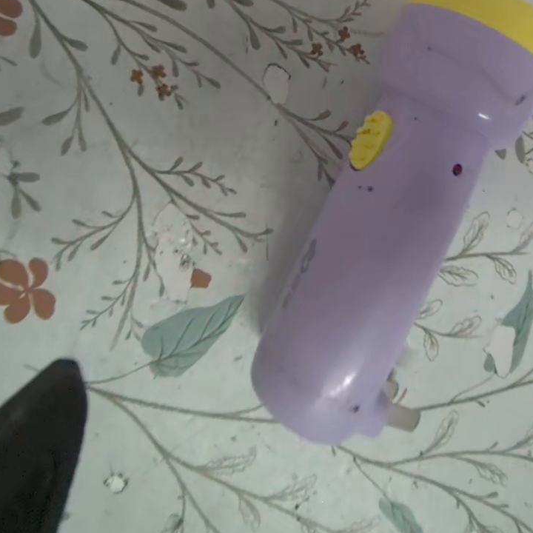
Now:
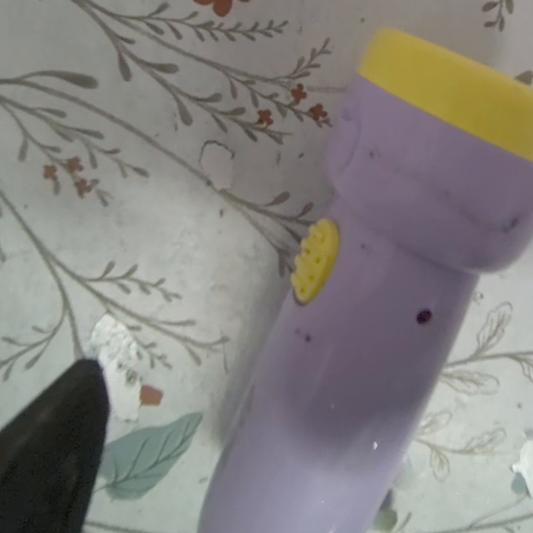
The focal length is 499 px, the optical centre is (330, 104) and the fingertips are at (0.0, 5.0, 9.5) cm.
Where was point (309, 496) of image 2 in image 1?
[364, 313]
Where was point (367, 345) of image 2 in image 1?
[415, 192]
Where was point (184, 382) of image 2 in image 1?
[231, 267]
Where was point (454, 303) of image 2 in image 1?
[477, 162]
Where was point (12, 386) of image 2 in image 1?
[76, 266]
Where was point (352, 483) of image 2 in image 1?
[401, 297]
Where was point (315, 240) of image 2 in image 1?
[373, 122]
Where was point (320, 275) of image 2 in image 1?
[379, 144]
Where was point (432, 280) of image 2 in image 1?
[464, 142]
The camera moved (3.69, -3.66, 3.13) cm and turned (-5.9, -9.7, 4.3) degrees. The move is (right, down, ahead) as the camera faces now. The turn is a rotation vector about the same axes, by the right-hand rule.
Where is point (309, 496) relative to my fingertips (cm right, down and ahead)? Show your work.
Match in image 1: (364, 313)
Lens distortion: small
Corrected for the turn = (364, 313) rotated by (5.9, 9.7, -4.3) degrees = (462, 254)
Disparity in y = 254 - 496 = -242 px
Pixels from centre = 254 - 104 = 150 px
Depth = (focal length · move down - pixels from centre · move ahead) / disparity = (499 · (-3.66) - 150 · 3.13) / (-242) = (-1826.34 - 469.5) / (-242) = -2295.84 / (-242) = 9.5 cm
Right of the camera ≈ -0.4 cm
Down from the camera ≈ 7.0 cm
Offset = (right, down, depth) - fingertips = (-0.4, 7.0, 9.5) - (0.0, 5.0, 9.5) = (-0.4, 2.0, 0.0) cm
Would the fingertips close on that exact spot? maybe
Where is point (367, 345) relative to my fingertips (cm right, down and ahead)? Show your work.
Match in image 1: (415, 192)
Lens distortion: small
Corrected for the turn = (415, 192) rotated by (5.9, 9.7, -4.3) degrees = (508, 132)
Disparity in y = 132 - 345 = -213 px
Pixels from centre = 132 - 104 = 28 px
Depth = (focal length · move down - pixels from centre · move ahead) / disparity = (499 · (-3.66) - 28 · 3.13) / (-213) = (-1826.34 - 87.64) / (-213) = -1913.98 / (-213) = 9.0 cm
Right of the camera ≈ 0.7 cm
Down from the camera ≈ 4.1 cm
Offset = (right, down, depth) - fingertips = (0.7, 4.1, 9.0) - (0.0, 5.0, 9.5) = (0.7, -0.9, -0.5) cm
Would the fingertips close on that exact spot? maybe
